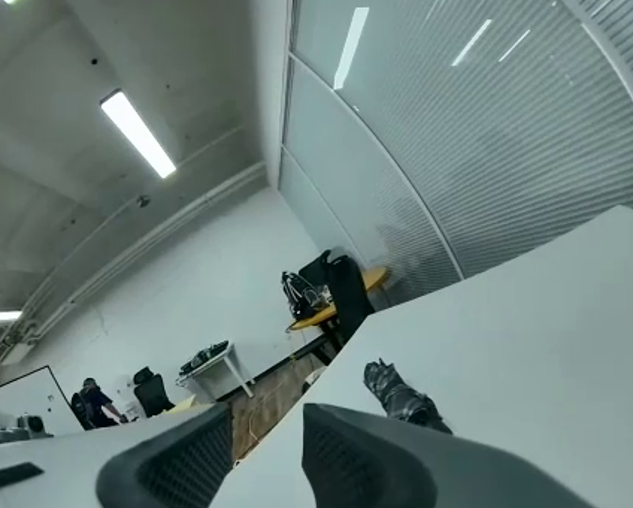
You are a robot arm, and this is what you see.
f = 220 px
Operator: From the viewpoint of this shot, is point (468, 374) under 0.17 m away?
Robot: No.
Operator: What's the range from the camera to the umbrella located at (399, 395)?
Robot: 0.32 m.
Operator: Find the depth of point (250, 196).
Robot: 3.40 m.
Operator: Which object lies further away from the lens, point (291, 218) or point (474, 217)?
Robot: Point (291, 218).
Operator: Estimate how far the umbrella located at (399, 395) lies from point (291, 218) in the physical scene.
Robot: 3.18 m.
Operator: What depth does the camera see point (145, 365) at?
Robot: 2.48 m.
